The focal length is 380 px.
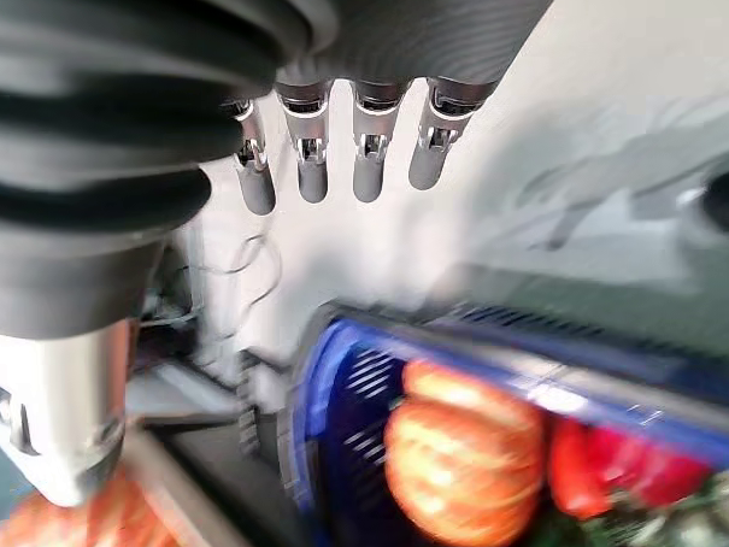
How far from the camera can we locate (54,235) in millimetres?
43

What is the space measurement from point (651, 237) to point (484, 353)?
388 millimetres

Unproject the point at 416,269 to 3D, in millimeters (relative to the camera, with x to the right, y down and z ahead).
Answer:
(96, -8, 725)

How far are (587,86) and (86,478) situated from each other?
65.9 cm

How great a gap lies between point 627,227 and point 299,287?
0.648 metres

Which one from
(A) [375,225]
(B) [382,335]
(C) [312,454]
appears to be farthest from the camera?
(A) [375,225]

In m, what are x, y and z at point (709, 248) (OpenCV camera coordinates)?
(0.408, -0.029, 0.482)

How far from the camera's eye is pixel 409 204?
0.722 m

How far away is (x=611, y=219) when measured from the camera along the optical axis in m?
0.542

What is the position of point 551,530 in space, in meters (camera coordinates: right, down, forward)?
(0.182, 0.252, 0.379)

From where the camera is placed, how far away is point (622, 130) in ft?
1.727

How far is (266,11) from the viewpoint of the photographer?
0.174 ft

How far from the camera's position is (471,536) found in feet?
1.168

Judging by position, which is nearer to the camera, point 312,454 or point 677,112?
point 312,454

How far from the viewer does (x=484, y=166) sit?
63.3 cm

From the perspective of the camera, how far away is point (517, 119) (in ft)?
1.964

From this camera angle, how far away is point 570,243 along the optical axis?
22.49 inches

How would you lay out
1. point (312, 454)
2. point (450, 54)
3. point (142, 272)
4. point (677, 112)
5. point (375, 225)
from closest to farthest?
point (142, 272), point (450, 54), point (312, 454), point (677, 112), point (375, 225)

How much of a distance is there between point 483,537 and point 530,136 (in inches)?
20.56

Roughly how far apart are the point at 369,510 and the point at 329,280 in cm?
50.4

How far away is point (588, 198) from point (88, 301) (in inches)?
24.40

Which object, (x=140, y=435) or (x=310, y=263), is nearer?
(x=140, y=435)

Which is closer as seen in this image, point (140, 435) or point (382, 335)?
point (382, 335)
